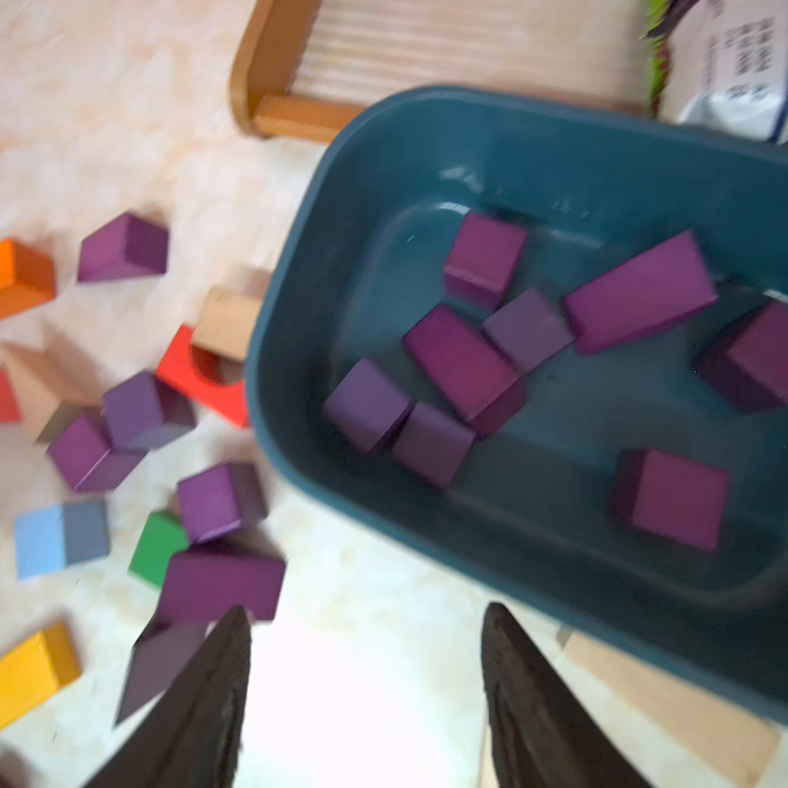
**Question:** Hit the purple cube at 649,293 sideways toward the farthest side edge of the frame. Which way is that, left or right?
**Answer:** left

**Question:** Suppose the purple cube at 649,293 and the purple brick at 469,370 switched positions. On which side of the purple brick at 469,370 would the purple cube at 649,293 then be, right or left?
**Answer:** left

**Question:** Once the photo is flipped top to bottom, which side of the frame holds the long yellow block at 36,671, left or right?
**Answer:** left

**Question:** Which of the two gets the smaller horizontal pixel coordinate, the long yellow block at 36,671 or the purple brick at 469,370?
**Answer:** the long yellow block

